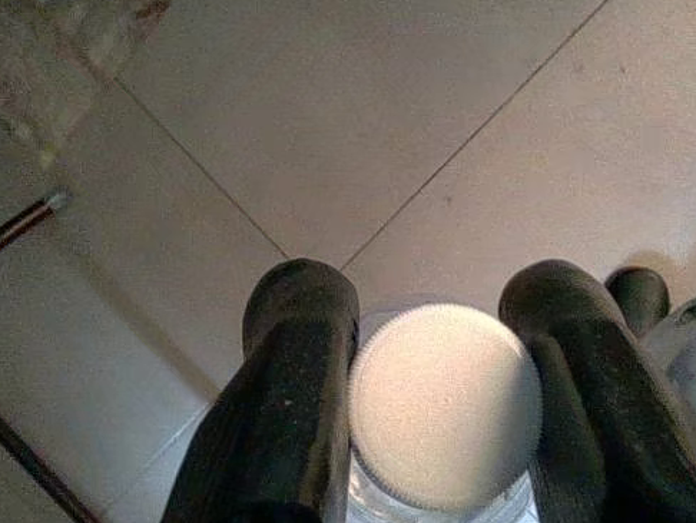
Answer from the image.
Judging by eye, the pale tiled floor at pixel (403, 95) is 63.1 centimeters from the camera.
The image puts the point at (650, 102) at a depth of 55.9 centimeters.
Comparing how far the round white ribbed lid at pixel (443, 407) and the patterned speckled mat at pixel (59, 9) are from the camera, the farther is the patterned speckled mat.
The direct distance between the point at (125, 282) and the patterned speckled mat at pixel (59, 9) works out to 35.1 centimeters.
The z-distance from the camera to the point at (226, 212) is 72.4 centimeters.
